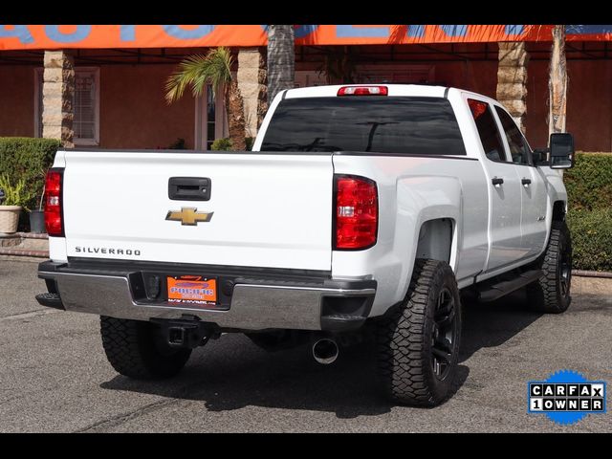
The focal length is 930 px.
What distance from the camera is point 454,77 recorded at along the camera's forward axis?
19.6 meters

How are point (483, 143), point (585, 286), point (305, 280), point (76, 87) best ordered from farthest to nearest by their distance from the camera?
point (76, 87) → point (585, 286) → point (483, 143) → point (305, 280)

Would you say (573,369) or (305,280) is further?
(573,369)

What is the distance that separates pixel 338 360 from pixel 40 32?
1272 centimetres

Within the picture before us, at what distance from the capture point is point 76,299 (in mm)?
5438

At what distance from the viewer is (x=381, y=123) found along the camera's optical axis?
699 centimetres

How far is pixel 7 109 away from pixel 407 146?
18023 millimetres

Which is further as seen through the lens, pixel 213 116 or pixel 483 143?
pixel 213 116

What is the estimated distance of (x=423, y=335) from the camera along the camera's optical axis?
213 inches

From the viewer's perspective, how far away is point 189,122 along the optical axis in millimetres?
21453

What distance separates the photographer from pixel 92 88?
73.3 ft

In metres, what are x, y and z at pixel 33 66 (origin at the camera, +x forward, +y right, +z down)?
(22.66, -6.60, -3.95)

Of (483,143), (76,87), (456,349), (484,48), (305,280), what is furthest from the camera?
(76,87)

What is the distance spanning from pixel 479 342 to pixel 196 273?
11.0ft

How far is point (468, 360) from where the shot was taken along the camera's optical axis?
7055 mm

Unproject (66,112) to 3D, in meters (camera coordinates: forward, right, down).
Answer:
(17.56, -4.50, -2.20)

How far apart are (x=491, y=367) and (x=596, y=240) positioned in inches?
188

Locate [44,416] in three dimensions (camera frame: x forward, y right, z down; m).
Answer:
(5.40, -1.51, 1.08)

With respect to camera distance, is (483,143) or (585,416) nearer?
(585,416)

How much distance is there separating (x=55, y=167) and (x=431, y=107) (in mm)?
2867

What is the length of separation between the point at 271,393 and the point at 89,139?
17267mm

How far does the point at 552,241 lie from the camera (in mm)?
8922

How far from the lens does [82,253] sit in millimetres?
5488
